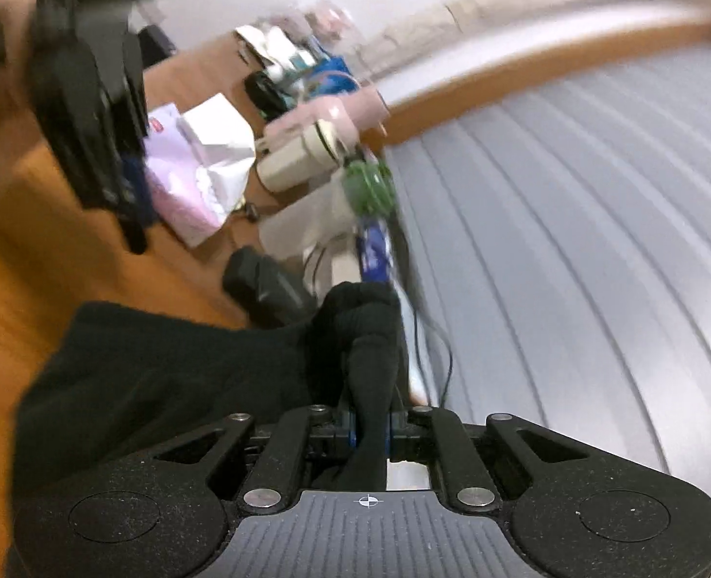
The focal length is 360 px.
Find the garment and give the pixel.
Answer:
(358, 330)

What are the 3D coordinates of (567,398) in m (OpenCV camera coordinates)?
(0.246, 0.125, 0.355)

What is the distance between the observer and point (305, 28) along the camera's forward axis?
1071mm

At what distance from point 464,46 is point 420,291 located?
3.437ft

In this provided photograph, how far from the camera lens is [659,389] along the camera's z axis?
11.65 inches

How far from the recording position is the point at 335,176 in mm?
511

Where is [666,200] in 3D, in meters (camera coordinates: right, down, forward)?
(0.500, -0.153, 0.415)

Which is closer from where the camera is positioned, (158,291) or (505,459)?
(505,459)

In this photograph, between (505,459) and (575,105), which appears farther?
(575,105)

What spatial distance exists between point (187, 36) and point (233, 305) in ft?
4.767

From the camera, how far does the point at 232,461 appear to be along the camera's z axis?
7.0 cm

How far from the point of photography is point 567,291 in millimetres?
436

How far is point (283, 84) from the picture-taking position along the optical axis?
799mm

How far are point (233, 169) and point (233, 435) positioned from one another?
0.350m

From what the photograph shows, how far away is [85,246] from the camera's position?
0.249 metres

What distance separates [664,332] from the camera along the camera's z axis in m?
0.326

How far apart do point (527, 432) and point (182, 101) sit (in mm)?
592

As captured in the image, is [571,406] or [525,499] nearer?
[525,499]
